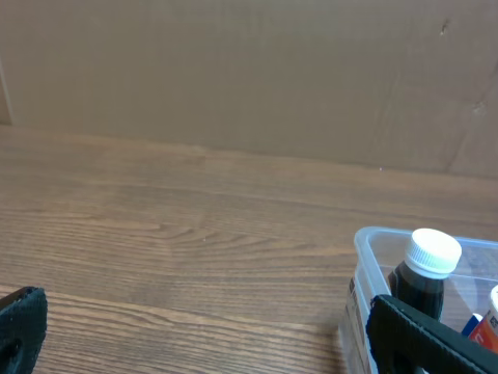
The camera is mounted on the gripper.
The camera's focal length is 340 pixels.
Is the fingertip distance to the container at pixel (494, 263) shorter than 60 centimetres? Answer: Yes.
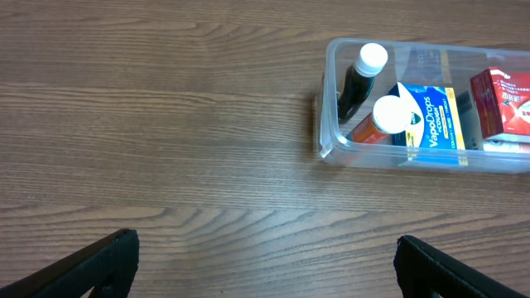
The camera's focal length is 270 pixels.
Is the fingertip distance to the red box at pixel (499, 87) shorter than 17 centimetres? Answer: No.
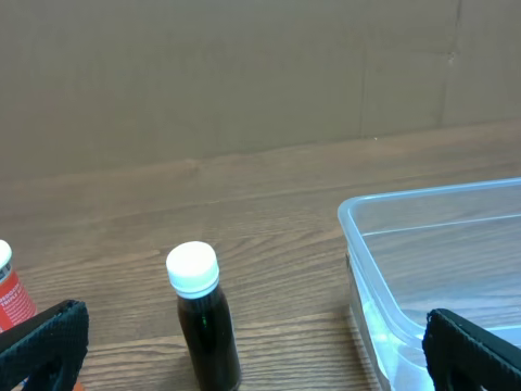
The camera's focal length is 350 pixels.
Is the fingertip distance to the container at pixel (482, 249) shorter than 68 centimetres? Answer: Yes.
